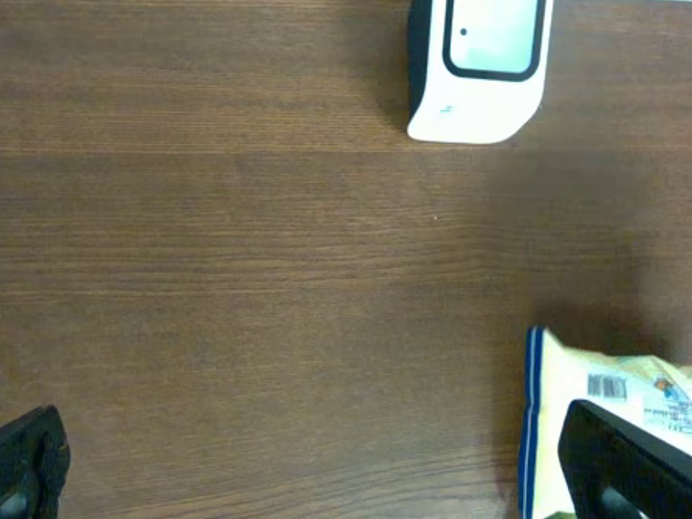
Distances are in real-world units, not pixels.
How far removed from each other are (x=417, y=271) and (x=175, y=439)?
0.700 ft

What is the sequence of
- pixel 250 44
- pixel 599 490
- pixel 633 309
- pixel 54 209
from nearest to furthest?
pixel 599 490 < pixel 54 209 < pixel 250 44 < pixel 633 309

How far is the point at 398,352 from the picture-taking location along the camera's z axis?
38.2 cm

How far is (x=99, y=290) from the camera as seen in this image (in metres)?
0.340

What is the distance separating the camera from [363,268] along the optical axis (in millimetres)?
385

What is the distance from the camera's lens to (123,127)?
359 millimetres

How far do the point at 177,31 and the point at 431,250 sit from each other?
0.853ft

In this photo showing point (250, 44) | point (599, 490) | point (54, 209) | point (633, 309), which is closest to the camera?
point (599, 490)

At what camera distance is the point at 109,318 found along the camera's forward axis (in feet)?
1.113

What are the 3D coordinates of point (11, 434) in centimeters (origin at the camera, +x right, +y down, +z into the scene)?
(-5.5, 2.9, 7.9)

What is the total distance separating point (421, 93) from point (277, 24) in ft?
0.441

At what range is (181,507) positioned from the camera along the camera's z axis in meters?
0.333

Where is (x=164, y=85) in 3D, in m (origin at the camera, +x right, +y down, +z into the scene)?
(-0.137, -0.131, 0.370)

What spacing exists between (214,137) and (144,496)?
0.257 metres

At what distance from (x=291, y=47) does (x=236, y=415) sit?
28.5cm

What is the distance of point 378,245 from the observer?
390mm

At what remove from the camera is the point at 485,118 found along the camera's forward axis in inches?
15.00

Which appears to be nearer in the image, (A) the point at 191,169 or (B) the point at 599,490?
(B) the point at 599,490

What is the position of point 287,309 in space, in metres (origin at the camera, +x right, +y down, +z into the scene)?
(-0.044, 0.036, 0.368)

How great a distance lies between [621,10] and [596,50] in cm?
5.3

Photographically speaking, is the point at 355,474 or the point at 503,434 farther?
the point at 503,434

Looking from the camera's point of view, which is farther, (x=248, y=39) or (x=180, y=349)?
(x=248, y=39)

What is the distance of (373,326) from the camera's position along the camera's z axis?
1.250ft
